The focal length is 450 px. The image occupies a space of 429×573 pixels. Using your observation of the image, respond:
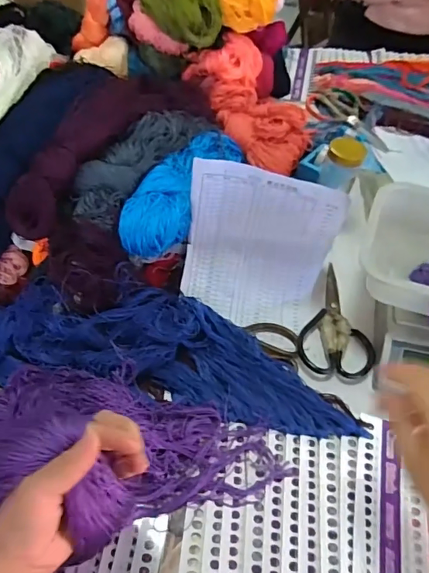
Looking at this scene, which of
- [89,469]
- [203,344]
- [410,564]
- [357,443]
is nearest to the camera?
[89,469]

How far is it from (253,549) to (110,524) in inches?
9.06

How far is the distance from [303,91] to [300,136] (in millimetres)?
343

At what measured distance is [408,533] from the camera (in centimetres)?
50.4

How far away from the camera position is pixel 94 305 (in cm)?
62.5

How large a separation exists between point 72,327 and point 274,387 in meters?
0.290

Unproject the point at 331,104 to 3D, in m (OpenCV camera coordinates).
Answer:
(0.263, -0.407, 1.090)

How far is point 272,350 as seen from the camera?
0.652 m

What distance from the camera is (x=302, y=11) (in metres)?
2.431

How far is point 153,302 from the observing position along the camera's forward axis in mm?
648

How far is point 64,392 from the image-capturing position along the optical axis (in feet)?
1.775

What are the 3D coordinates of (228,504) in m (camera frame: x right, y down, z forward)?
(0.016, 0.263, 0.514)

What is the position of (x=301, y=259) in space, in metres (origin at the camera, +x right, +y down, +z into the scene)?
(0.131, -0.038, 0.697)

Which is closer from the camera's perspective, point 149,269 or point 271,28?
point 149,269

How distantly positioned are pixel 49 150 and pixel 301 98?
0.720 m

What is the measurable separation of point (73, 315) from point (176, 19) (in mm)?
532

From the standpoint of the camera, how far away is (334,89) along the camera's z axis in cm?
112.0

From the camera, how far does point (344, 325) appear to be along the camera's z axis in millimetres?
677

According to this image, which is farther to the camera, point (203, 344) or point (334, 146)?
point (334, 146)

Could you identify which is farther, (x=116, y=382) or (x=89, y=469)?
(x=116, y=382)

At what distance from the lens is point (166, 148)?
0.697 meters

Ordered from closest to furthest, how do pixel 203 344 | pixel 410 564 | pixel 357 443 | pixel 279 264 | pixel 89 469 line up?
1. pixel 89 469
2. pixel 410 564
3. pixel 357 443
4. pixel 203 344
5. pixel 279 264

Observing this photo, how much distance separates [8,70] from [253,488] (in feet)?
2.271
